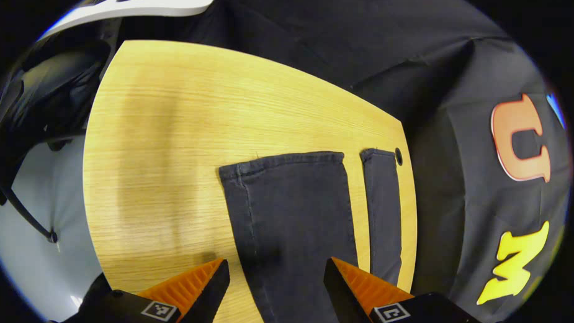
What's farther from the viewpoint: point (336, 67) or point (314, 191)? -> Point (336, 67)
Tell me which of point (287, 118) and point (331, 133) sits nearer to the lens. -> Point (287, 118)
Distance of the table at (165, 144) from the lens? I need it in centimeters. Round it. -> ~14 cm
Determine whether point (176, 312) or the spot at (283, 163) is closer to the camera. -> Point (176, 312)
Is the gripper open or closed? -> The gripper is open.
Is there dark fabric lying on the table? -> Yes, there is.
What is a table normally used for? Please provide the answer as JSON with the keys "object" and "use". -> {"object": "table", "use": "providing a flat surface on which to place items or work"}
